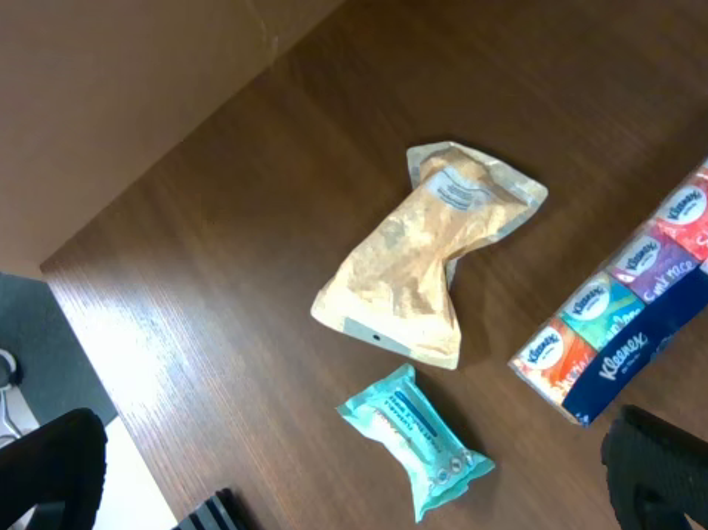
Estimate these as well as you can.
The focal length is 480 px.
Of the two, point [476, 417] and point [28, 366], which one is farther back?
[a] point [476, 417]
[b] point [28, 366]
b
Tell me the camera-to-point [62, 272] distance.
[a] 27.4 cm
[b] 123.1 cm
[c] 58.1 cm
c
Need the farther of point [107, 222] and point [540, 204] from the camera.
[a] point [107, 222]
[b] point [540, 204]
a
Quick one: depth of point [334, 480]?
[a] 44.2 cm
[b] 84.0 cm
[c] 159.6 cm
a
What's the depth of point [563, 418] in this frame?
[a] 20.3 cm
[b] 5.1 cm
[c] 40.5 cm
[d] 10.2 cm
c
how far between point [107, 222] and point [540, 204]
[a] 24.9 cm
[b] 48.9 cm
b
